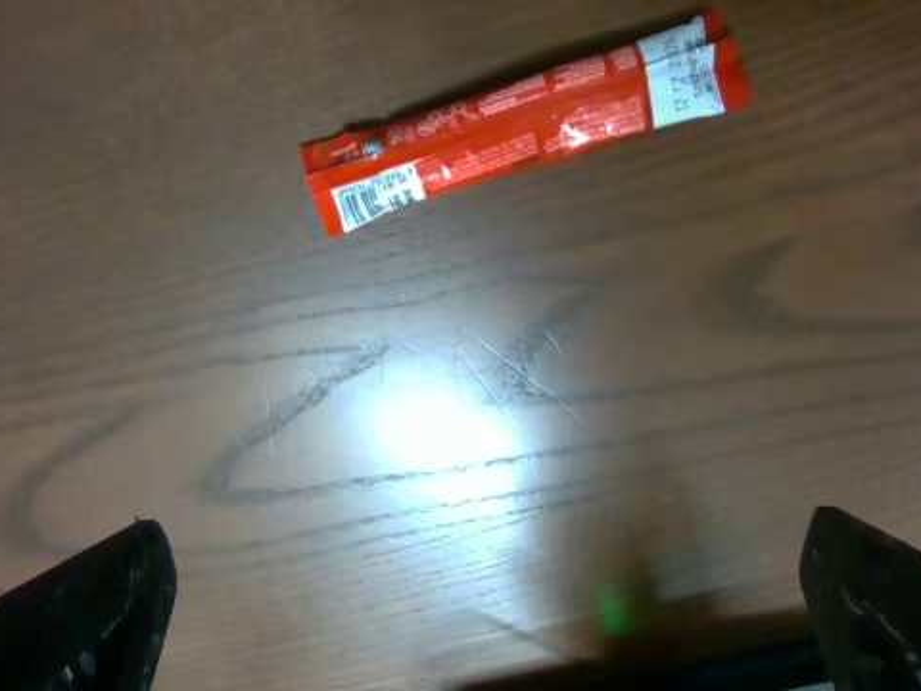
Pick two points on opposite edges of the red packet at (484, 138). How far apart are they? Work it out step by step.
Real span ~ 15.5 cm
Opposite edges: (313, 195), (737, 56)
Apparent span = sqrt((737 - 313)**2 + (195 - 56)**2) = 446 px
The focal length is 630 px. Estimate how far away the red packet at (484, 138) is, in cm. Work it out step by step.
Depth = focal length * real span / apparent span = 630 * 15.5 / 446 = 21.9 cm
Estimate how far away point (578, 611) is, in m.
0.303
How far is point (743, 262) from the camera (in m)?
0.242
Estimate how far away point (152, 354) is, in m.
0.252
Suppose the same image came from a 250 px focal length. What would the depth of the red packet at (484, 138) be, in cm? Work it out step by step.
Depth = focal length * real span / apparent span = 250 * 15.5 / 446 = 8.7 cm
